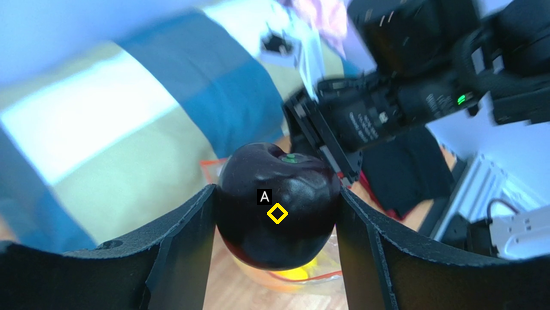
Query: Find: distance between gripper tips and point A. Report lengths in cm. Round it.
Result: 3
